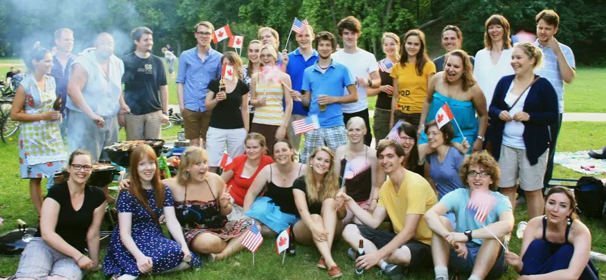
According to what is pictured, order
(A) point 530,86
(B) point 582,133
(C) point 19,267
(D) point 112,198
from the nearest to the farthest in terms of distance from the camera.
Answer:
(C) point 19,267, (A) point 530,86, (D) point 112,198, (B) point 582,133

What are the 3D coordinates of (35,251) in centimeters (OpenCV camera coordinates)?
(-192, 80, 415)

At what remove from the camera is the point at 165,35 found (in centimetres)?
2124

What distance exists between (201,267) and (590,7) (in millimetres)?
35885

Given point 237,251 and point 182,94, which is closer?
point 237,251

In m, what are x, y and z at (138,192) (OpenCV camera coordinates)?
(-1.28, 0.41, 4.50)

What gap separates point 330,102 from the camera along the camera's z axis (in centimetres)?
591

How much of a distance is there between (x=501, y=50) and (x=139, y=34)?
151 inches

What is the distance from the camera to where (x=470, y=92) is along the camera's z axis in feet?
17.1

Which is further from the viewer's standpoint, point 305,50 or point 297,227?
point 305,50

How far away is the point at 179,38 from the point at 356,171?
20.6 metres

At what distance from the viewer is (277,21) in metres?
32.9

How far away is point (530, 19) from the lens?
102 ft

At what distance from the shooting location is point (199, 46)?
6.60 meters

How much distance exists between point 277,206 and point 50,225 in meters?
1.93

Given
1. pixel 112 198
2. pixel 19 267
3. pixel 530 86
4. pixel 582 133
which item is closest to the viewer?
pixel 19 267

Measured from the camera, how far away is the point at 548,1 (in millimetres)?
31207

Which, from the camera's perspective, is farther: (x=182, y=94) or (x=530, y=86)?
(x=182, y=94)

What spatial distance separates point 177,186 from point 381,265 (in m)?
1.80

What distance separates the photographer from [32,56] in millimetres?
5495

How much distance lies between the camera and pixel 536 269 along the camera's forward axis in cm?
379

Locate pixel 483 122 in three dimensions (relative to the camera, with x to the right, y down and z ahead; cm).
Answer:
(164, -16, 530)

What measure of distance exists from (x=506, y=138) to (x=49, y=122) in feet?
13.8
